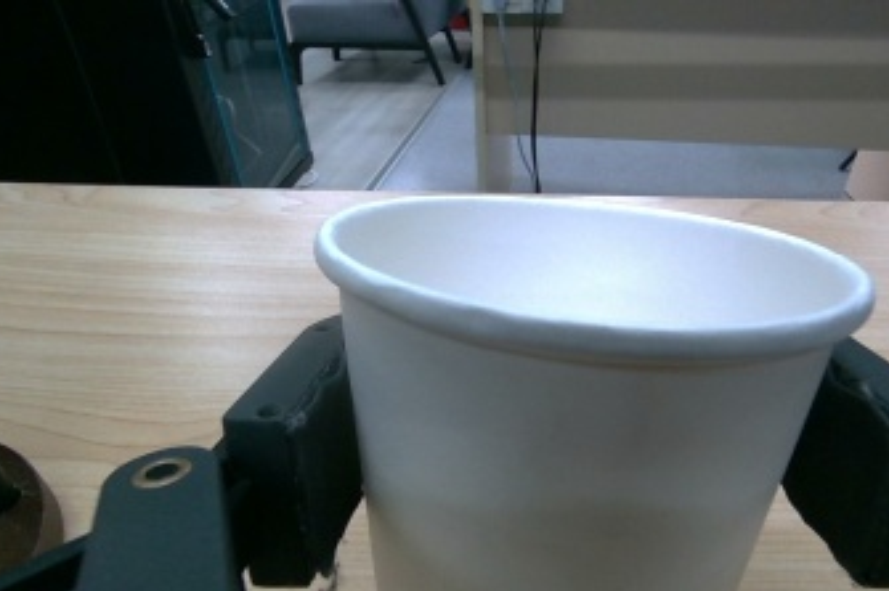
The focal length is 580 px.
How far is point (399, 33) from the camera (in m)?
2.86
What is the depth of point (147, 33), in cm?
110.6
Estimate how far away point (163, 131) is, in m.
1.20
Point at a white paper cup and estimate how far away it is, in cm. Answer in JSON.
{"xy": [593, 340], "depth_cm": 5.2}
